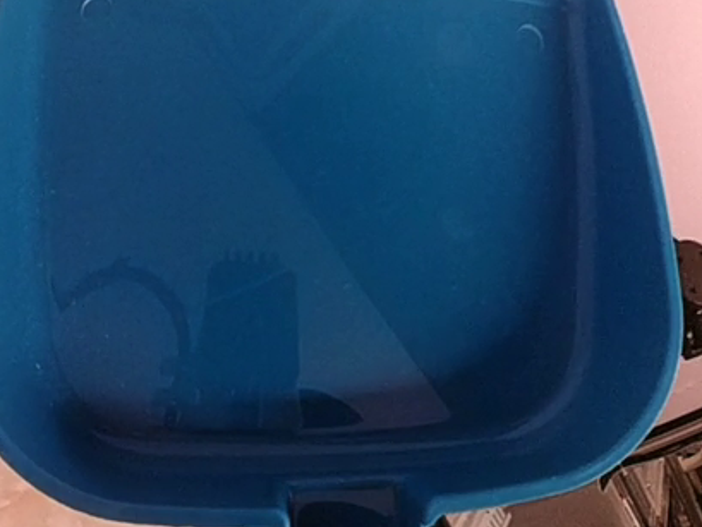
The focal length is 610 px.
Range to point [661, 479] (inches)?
43.6 in.
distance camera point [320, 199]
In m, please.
0.109 m.
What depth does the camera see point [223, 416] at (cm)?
9.9 cm.
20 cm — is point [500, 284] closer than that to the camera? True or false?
True.
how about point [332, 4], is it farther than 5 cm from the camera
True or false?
True.
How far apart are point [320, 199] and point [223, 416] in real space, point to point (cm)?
4.2 cm.
